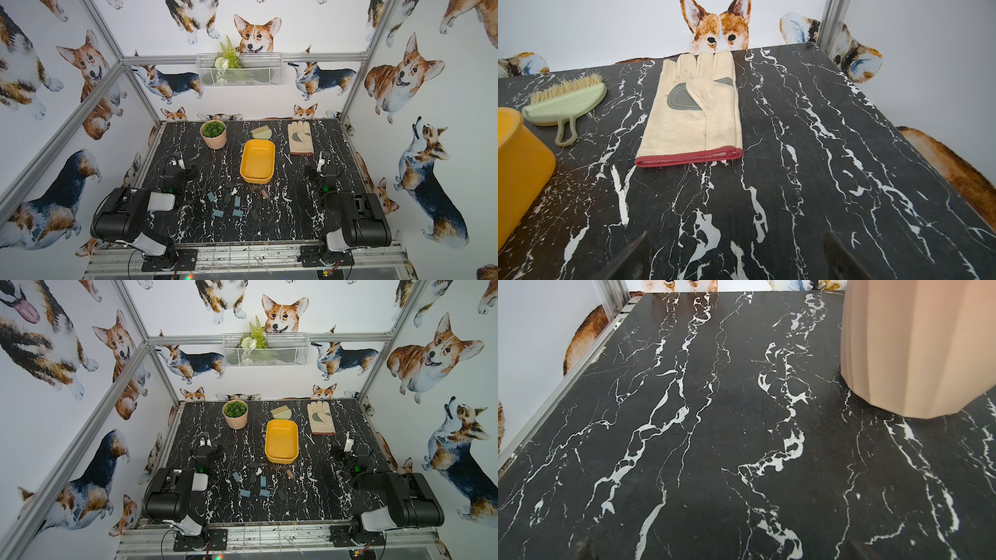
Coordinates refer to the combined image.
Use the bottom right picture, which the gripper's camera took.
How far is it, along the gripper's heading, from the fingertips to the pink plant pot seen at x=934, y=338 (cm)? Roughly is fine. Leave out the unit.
9
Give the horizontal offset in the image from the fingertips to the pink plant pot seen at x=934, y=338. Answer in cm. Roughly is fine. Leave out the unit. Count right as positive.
13
